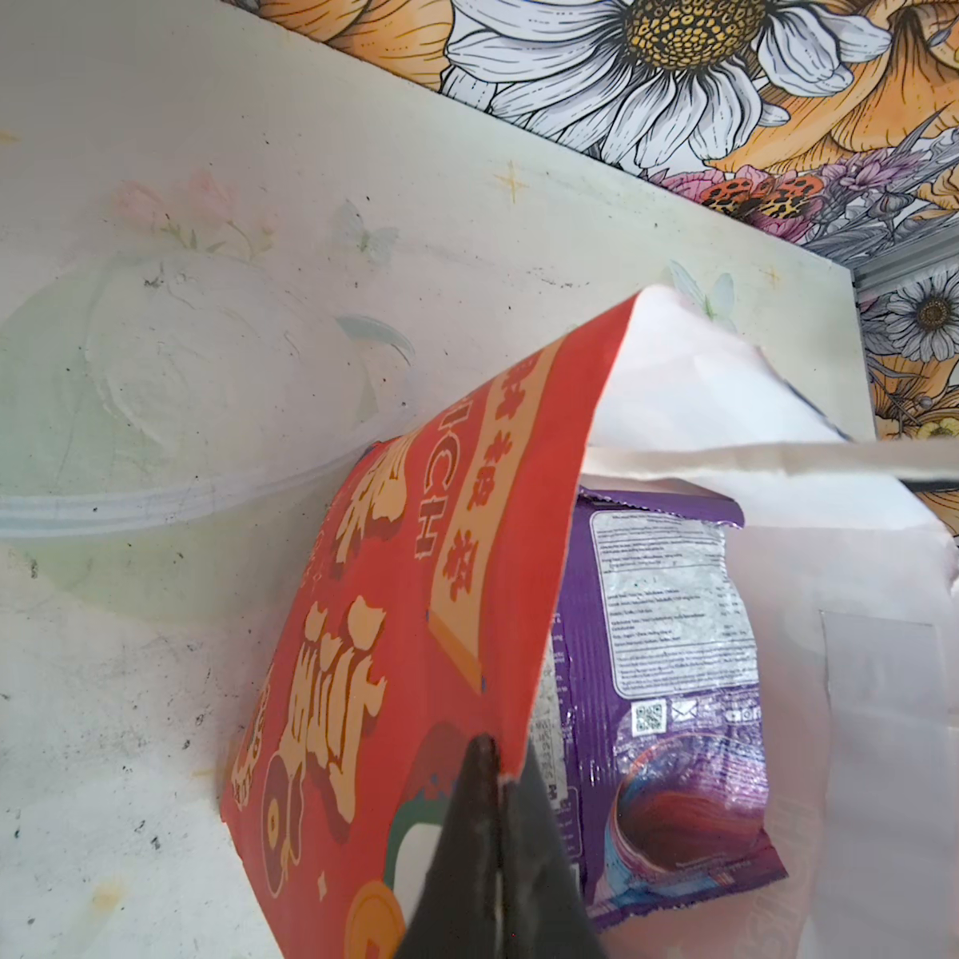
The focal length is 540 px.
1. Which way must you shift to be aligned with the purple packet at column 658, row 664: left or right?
Looks like right.
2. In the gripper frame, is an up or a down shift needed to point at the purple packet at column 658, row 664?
Move the gripper down.
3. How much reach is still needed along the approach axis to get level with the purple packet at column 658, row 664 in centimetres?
About 7.7 cm.
